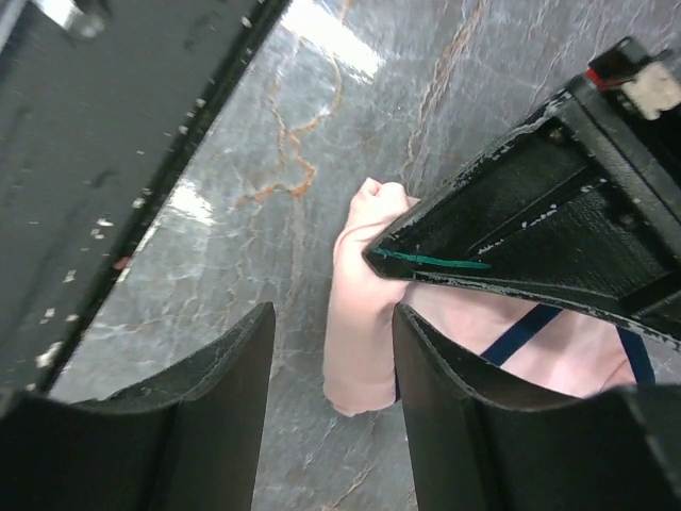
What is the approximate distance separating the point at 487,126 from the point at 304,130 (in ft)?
0.246

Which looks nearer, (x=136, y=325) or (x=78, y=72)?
(x=78, y=72)

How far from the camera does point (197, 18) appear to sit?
144mm

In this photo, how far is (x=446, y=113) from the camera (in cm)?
16.6

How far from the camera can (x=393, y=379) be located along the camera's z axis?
166 mm

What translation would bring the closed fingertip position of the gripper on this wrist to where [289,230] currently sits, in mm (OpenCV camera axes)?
(-18, -31, 19)

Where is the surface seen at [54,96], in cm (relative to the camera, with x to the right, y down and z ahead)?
(-9.8, -5.5, 14.3)

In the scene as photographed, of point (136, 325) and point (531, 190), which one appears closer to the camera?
point (531, 190)

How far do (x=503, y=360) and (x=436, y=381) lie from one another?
0.360 ft

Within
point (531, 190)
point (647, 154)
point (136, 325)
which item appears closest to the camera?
point (647, 154)

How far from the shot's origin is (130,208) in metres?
0.156

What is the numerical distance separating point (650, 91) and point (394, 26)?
0.100m

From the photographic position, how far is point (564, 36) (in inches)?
6.52

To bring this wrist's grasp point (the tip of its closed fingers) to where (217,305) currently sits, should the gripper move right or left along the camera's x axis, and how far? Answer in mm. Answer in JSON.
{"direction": "left", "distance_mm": 48}

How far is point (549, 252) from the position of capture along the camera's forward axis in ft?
0.406

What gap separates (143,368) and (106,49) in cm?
12.2

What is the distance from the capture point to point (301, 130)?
0.523 ft

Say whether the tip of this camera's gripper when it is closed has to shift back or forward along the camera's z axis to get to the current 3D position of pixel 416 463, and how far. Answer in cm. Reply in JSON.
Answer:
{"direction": "back", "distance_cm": 4.4}

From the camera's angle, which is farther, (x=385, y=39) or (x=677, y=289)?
(x=385, y=39)

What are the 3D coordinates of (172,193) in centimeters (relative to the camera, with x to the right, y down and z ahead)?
(-6.3, -2.4, 15.8)

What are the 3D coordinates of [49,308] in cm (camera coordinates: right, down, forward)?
(-11.2, 2.0, 16.0)

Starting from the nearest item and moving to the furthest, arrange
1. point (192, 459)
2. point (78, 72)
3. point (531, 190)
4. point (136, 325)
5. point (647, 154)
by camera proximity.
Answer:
1. point (192, 459)
2. point (647, 154)
3. point (531, 190)
4. point (78, 72)
5. point (136, 325)

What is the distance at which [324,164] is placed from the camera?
16.4 centimetres

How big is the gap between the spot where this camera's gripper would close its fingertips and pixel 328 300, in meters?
0.029

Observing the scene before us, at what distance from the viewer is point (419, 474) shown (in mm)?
101

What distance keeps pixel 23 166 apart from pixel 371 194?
126 millimetres

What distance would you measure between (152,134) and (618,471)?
160 millimetres
